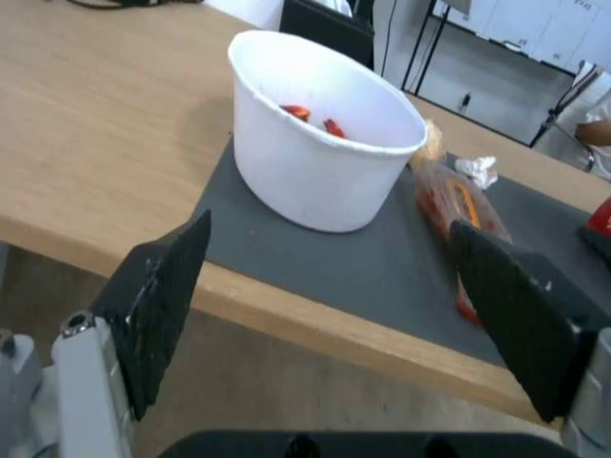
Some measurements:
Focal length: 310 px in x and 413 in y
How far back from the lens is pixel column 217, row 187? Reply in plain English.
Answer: In camera coordinates, pixel column 217, row 187 has a depth of 0.321 m.
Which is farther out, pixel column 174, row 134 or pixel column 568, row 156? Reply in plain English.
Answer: In this photo, of pixel column 174, row 134 and pixel column 568, row 156, the more distant one is pixel column 568, row 156.
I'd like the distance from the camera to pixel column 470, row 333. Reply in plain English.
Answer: Relative to the camera, pixel column 470, row 333 sits at a depth of 0.295 m.
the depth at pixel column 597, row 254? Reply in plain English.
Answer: The distance from the camera to pixel column 597, row 254 is 0.502 m.
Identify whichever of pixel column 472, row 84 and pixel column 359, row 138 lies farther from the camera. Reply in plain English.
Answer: Of pixel column 472, row 84 and pixel column 359, row 138, the one farther from the camera is pixel column 472, row 84.
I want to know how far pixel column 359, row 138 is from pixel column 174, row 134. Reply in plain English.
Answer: In the real scene, pixel column 359, row 138 and pixel column 174, row 134 are separated by 0.237 m, point to point.
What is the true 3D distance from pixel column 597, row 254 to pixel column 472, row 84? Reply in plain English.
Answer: The Euclidean distance from pixel column 597, row 254 to pixel column 472, row 84 measures 2.973 m.
